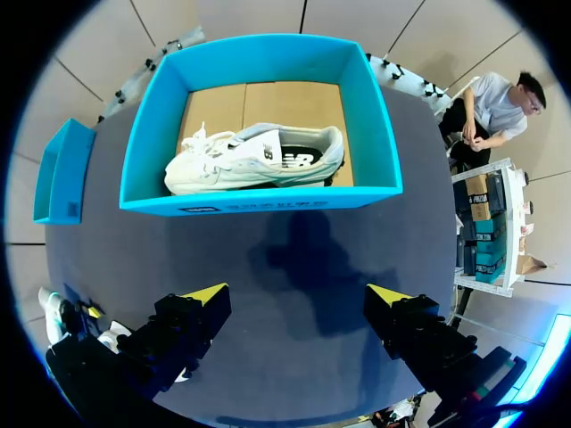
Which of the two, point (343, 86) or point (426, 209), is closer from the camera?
point (343, 86)

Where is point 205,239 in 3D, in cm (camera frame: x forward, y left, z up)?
(31.1, 16.8, -3.6)

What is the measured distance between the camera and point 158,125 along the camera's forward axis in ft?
0.77

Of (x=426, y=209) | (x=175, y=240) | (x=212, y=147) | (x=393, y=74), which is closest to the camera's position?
(x=212, y=147)

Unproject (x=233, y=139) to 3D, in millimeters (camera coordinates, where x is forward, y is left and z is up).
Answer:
(225, 87, 107)

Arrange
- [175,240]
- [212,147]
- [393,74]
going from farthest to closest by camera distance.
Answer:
[393,74]
[175,240]
[212,147]

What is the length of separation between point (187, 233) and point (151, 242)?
0.10 metres

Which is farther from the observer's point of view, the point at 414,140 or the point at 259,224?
the point at 414,140

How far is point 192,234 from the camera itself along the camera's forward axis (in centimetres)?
30.9

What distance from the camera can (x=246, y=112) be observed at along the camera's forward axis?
0.33 m

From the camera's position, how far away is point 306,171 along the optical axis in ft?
0.78

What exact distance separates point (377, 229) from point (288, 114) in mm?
289

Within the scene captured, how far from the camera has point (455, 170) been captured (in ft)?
4.13

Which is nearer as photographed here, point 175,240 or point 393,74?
point 175,240

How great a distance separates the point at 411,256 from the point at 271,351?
1.172ft

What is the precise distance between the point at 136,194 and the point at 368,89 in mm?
391

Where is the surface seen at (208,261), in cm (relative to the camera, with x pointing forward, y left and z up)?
(30.9, 16.4, -7.7)

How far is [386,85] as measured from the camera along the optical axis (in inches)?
50.04

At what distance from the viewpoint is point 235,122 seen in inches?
12.74

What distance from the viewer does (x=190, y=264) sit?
0.30 m

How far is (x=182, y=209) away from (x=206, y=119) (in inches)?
8.27

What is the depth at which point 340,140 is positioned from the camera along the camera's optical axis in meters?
0.21
